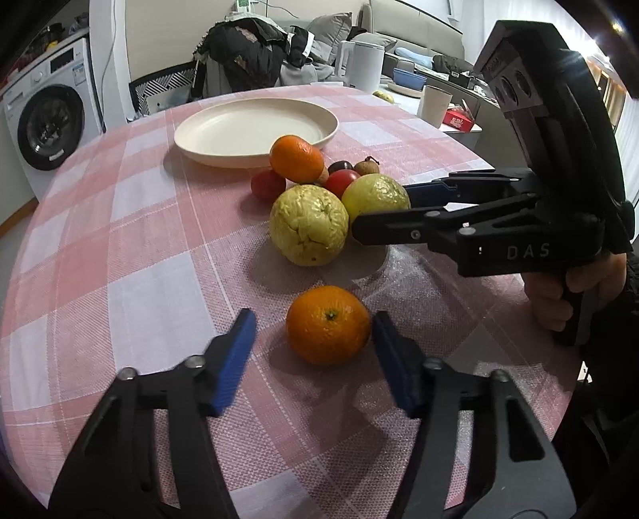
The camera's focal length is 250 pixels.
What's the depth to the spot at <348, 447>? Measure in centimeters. 10 cm
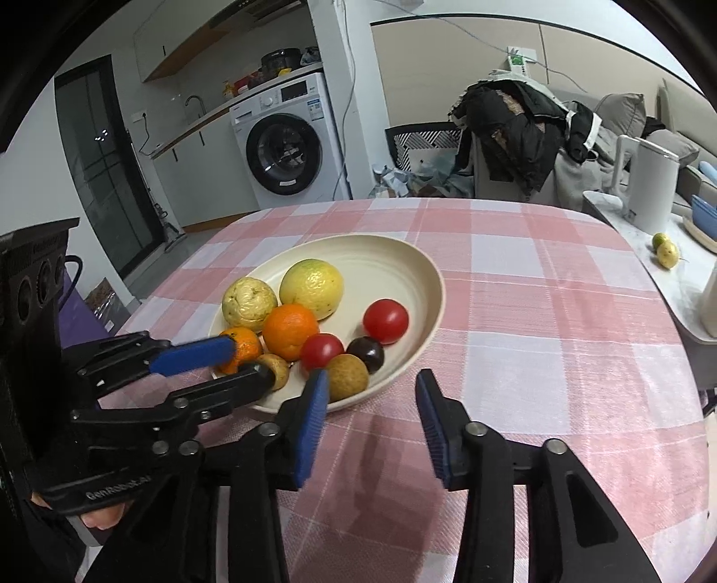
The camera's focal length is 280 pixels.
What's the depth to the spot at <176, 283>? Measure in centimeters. 37 cm
